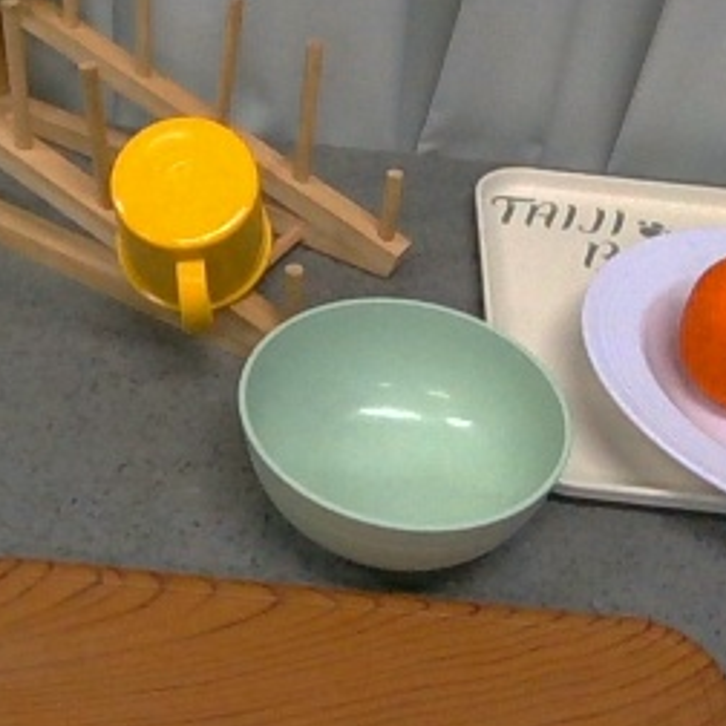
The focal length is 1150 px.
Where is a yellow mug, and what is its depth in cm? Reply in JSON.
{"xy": [185, 177], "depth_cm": 51.6}
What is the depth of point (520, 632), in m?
0.438
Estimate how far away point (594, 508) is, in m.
0.509
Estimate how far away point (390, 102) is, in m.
0.744
